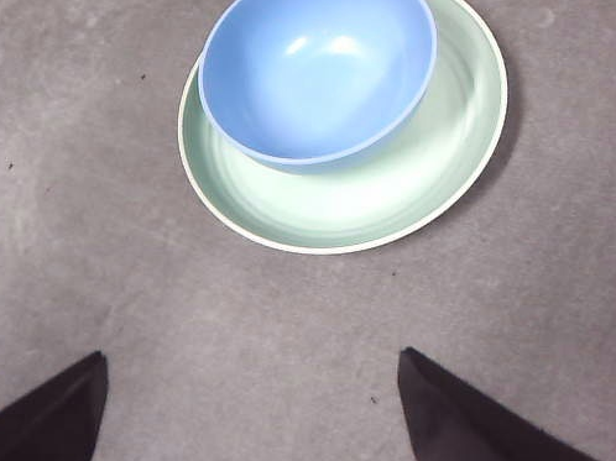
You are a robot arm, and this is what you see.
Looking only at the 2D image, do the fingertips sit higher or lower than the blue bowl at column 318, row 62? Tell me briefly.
The fingertips are lower in the 2D image.

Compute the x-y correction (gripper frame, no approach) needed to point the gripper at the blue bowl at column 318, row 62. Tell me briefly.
You'd move 46 mm to the right and 43 mm up.

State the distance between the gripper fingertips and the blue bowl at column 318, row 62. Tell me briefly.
Around 308 mm, I'd say.

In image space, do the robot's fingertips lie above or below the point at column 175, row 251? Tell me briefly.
In the 2D image, the robot's fingertips are below the point at column 175, row 251.

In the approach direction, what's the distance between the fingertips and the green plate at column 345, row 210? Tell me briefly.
Roughly 219 mm.

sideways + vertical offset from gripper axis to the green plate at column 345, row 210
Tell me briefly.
Move 57 mm to the right and 38 mm down.

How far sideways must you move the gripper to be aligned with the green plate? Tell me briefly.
My estimate is 57 mm to the right.

